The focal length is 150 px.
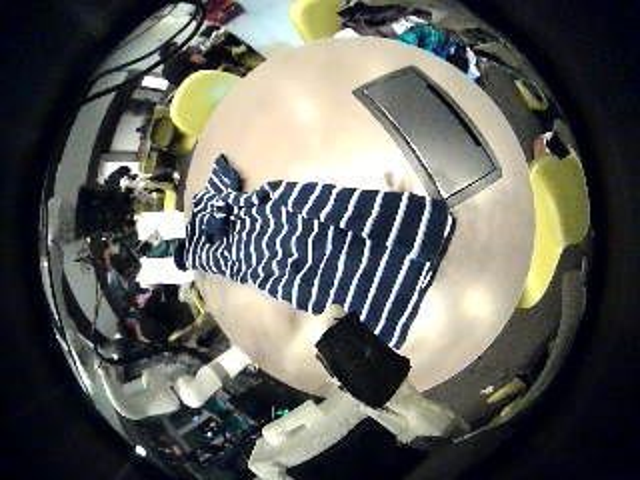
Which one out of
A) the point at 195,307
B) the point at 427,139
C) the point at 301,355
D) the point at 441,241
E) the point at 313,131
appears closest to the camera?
the point at 441,241

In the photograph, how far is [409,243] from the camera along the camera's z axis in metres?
0.139

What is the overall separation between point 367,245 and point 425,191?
0.349 feet

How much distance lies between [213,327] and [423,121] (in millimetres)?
1953

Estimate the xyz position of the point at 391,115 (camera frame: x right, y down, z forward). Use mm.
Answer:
(109, -173, 163)

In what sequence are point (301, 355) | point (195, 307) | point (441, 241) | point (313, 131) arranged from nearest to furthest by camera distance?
1. point (441, 241)
2. point (313, 131)
3. point (301, 355)
4. point (195, 307)

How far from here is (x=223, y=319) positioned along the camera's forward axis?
1.324 ft

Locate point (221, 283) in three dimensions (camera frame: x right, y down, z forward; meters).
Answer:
(-0.265, 0.132, 0.374)

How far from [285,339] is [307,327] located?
81 mm

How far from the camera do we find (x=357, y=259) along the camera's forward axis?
187 millimetres

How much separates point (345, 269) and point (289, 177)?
0.175 meters

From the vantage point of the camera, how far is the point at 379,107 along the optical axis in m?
0.169

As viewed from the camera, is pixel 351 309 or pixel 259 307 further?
pixel 259 307

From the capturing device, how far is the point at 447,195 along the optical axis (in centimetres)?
14.8

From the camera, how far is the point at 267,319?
30.7cm

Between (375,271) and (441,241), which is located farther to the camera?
(375,271)

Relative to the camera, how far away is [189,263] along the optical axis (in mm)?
332

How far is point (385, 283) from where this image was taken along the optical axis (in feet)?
0.588

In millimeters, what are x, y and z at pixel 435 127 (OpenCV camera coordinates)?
(166, -151, 141)

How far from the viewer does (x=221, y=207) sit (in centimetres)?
26.4

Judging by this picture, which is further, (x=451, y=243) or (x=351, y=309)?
(x=351, y=309)

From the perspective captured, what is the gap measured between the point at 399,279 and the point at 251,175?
317 mm

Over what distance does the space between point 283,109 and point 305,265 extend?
29.8 cm
